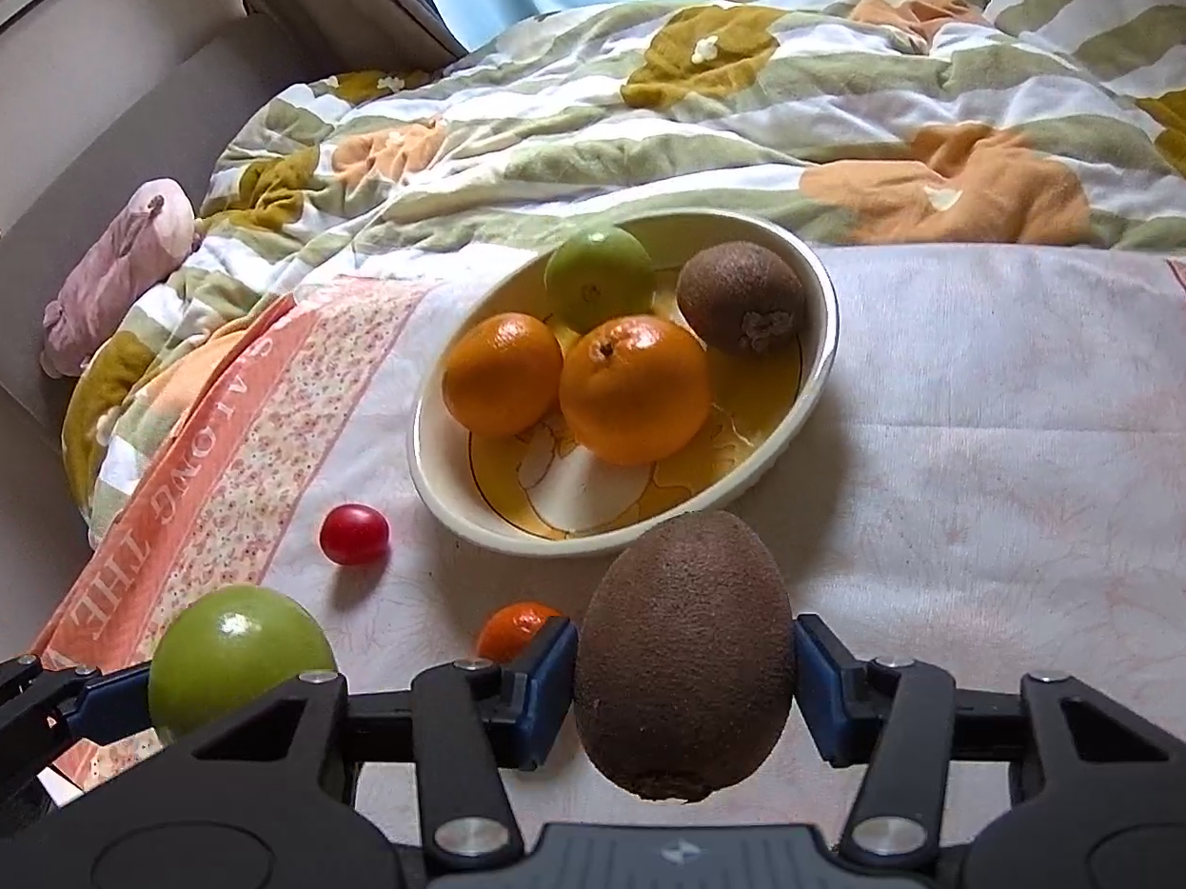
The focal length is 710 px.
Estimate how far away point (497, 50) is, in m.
1.266
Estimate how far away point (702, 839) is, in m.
0.058
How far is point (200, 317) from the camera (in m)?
0.941
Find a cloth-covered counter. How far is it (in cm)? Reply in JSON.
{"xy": [999, 409], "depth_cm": 26.5}
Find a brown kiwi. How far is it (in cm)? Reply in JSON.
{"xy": [684, 654], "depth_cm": 11.9}
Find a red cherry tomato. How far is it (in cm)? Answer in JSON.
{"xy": [352, 533], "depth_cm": 31.2}
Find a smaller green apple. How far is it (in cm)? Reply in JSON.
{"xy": [597, 275], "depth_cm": 32.3}
